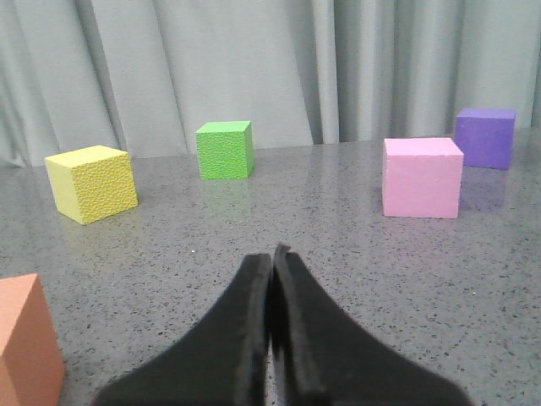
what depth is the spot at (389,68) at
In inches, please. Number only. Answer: 25.9
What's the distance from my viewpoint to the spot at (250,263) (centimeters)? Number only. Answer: 11.1
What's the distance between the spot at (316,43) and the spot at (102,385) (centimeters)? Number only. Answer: 52.4
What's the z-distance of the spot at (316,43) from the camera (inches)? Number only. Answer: 24.0
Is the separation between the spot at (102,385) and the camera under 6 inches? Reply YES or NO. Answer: NO
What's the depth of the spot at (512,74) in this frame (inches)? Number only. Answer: 25.4
